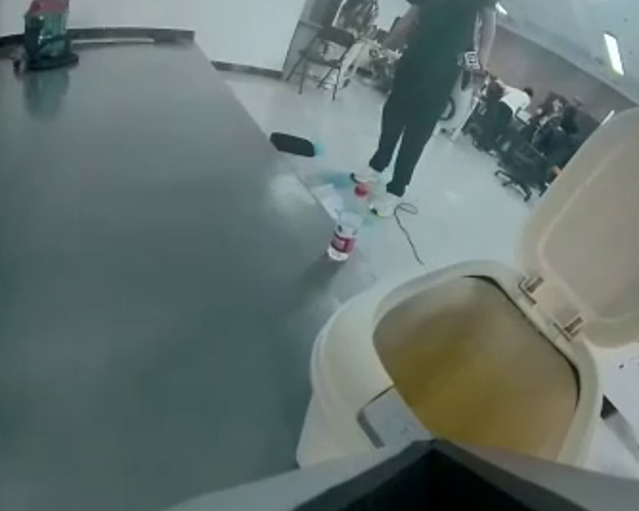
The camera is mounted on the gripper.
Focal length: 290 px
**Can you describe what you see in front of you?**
I see a dark tabletop with a clear plastic bottle near its edge and an open cream-coloured bin beside it, while a person in dark clothes stands on the pale floor beyond and others are at work in the background.

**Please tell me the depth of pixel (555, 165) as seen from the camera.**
Approx. 10.5 feet.

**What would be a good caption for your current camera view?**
An open bin next to a dark table with a plastic bottle on it, in a busy workroom.

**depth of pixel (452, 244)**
Approx. 5.8 feet.

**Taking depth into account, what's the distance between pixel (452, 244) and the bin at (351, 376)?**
Approx. 5.9 feet.

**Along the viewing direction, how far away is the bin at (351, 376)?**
Approx. 0.5 feet.

